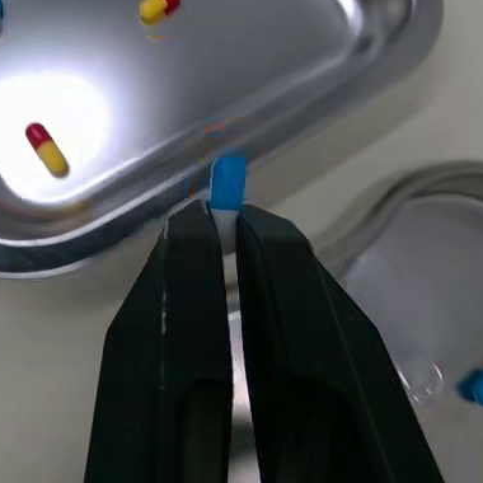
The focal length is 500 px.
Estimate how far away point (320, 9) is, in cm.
20.6
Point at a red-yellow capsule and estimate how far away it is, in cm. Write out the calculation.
Location: (38, 136)
Edge pixels: (30, 124), (64, 175)
Size in pixels = √((64 − 30)² + (175 − 124)²) = 61 px
Real size ≈ 2.3 cm
Depth = focal length × real size ÷ size in pixels = 500 × 2.3 ÷ 61 = 18.9 cm
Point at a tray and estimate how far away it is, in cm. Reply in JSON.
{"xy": [309, 6], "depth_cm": 20.7}
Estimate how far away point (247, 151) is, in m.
0.160
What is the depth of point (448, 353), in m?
0.170
